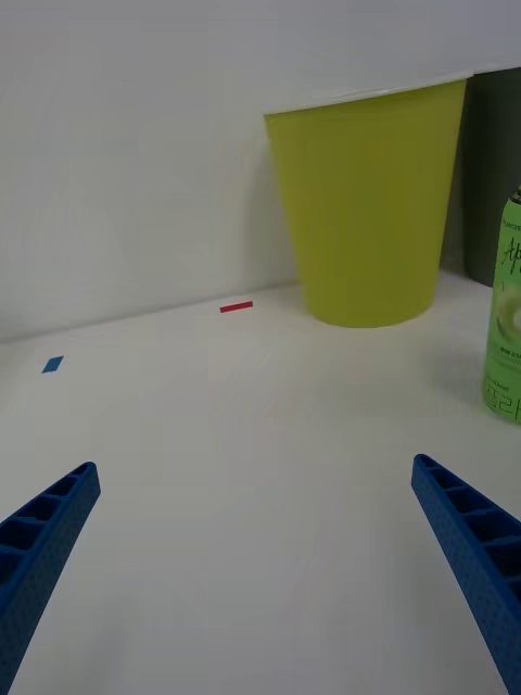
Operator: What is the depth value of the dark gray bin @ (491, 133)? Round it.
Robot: About 43 cm
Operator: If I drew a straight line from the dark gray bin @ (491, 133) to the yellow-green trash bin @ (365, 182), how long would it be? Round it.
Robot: About 16 cm
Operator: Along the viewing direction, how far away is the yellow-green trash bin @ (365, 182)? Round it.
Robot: About 39 cm
